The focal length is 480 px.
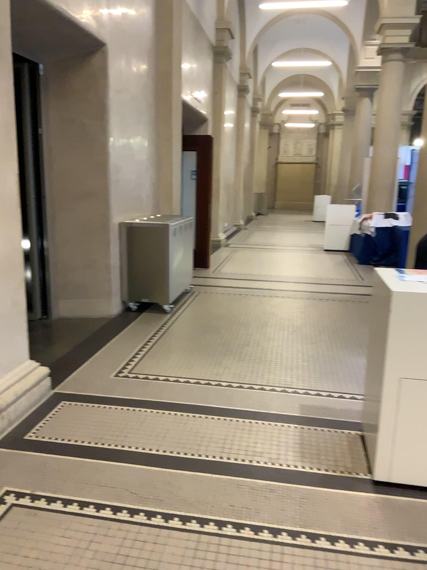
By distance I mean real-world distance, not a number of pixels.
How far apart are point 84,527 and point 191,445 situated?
766mm

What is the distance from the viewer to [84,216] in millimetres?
4926

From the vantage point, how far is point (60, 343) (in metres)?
4.23

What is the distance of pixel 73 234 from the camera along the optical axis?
16.2 feet

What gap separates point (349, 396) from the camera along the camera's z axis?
328 centimetres

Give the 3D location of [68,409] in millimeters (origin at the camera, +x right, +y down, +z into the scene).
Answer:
(-914, 833, 3027)

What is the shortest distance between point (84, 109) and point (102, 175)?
0.66 m

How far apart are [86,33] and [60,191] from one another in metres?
1.49

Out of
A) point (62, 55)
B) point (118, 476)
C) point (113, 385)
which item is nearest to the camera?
point (118, 476)

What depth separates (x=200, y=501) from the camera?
2.20 metres

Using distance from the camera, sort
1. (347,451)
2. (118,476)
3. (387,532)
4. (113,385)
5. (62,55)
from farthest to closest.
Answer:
(62,55) > (113,385) > (347,451) > (118,476) > (387,532)

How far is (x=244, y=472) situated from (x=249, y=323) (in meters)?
2.57

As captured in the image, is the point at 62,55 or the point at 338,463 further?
the point at 62,55

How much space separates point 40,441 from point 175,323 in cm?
238

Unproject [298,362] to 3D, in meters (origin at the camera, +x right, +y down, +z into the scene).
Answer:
(0.70, 0.69, 3.88)

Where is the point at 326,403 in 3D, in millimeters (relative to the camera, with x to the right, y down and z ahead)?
(764, 830, 3178)

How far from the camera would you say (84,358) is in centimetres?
390

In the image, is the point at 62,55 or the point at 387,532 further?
the point at 62,55

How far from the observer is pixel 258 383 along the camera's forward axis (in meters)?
3.50

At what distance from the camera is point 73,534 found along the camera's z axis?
6.51 ft

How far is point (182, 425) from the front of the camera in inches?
113

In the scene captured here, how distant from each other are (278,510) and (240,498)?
0.59 feet

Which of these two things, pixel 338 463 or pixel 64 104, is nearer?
pixel 338 463
